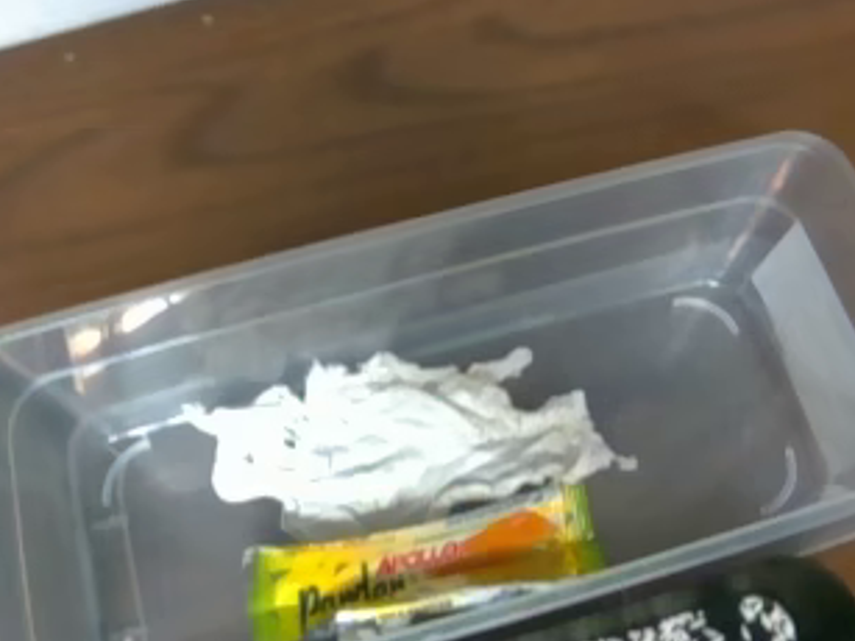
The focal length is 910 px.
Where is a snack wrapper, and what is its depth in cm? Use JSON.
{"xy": [391, 572], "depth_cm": 34.3}
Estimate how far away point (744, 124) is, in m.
0.46
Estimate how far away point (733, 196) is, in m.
0.35
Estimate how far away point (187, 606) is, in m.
0.36
